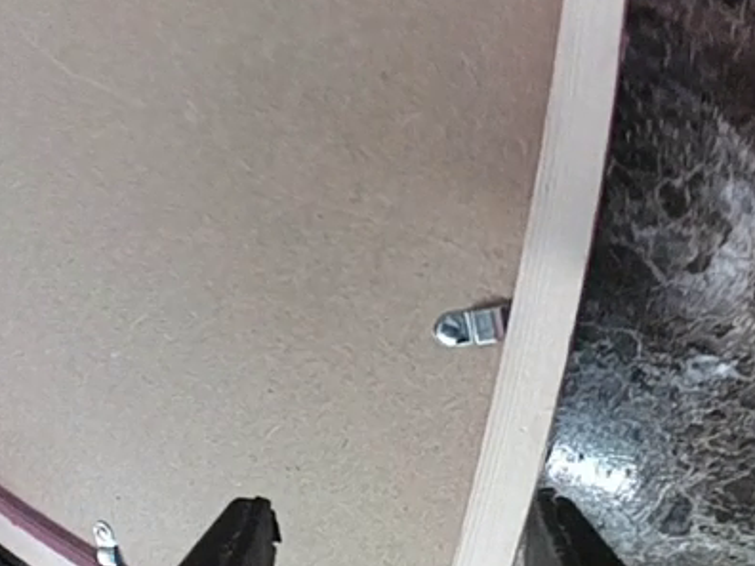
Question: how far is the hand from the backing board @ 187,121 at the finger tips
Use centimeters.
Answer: 13.8 centimeters

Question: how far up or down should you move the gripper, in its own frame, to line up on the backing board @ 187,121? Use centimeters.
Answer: 2.6 centimeters up

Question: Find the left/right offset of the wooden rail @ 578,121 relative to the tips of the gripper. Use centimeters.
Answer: 4.1 centimeters right

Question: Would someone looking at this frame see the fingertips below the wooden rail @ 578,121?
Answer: yes

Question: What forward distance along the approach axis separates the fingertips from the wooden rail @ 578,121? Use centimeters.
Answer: 8.0 centimeters

